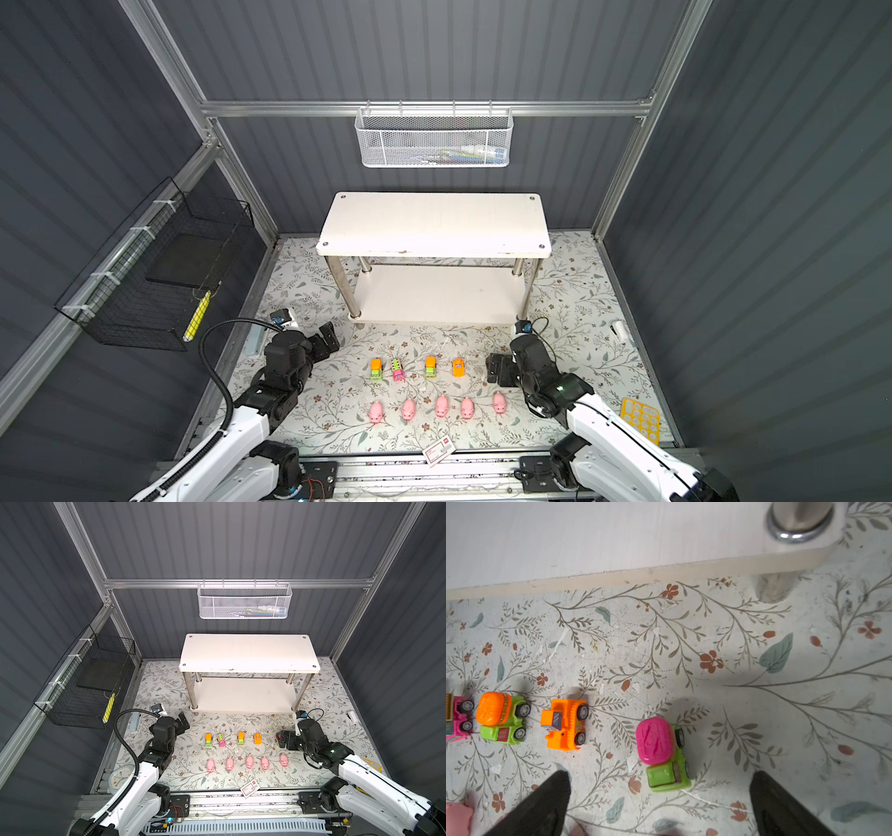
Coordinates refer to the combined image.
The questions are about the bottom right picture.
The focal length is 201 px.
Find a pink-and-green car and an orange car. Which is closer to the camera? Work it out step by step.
Pink-and-green car: pixel (660, 750), depth ≈ 13.5 cm
Orange car: pixel (564, 722), depth ≈ 17.7 cm
Depths: 13.5 < 17.7
Closer: pink-and-green car
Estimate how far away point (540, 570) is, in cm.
15.8
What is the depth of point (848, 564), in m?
0.152
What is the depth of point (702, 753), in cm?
15.8
